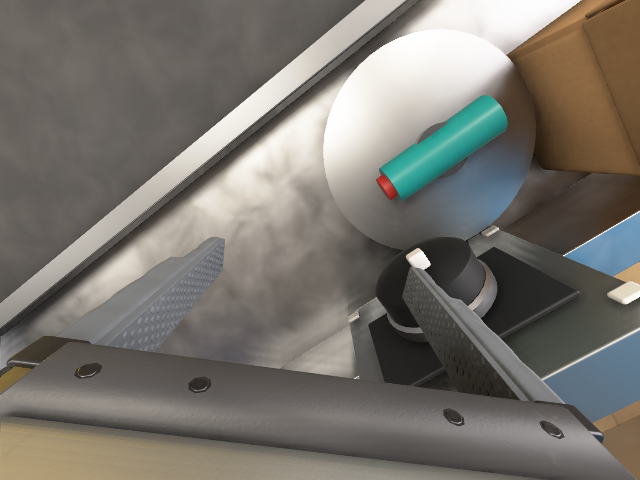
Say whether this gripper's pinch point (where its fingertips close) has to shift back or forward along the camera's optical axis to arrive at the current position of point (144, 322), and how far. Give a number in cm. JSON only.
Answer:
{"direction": "back", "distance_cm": 9.9}

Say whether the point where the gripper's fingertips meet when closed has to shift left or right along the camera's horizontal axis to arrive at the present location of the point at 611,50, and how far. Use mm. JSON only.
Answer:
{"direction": "right", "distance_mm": 203}

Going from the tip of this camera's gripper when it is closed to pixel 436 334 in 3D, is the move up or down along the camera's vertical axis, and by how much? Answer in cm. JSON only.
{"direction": "down", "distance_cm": 2.9}

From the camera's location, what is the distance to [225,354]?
425 mm

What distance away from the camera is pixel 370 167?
30.7 cm

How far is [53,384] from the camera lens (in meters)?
0.06

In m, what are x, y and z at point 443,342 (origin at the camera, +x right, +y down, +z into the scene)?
(0.061, 0.051, 0.146)

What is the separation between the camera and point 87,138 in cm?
33.1

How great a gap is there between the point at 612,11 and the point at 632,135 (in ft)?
0.30

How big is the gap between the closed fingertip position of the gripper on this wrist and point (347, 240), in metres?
0.18

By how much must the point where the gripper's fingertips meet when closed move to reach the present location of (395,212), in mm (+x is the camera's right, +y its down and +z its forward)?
(85, -50, 114)

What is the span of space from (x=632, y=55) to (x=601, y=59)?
0.068 feet

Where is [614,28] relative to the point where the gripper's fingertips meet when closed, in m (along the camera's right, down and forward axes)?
(0.195, -0.159, -0.015)

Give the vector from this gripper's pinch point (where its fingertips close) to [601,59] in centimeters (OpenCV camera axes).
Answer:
(20.5, -15.0, 0.5)

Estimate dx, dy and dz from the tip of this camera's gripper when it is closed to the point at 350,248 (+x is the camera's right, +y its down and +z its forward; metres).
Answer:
(0.042, -0.009, 0.174)

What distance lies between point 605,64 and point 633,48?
22 millimetres

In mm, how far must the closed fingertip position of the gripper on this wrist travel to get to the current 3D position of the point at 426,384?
120

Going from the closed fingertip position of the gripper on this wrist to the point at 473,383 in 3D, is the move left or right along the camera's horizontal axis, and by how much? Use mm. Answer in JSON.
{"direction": "right", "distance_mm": 64}

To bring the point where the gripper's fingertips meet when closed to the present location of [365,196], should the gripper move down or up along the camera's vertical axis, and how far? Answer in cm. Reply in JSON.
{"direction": "up", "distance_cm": 6.7}

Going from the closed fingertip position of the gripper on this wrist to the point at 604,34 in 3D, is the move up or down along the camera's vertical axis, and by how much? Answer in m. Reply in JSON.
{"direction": "up", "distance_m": 0.160}
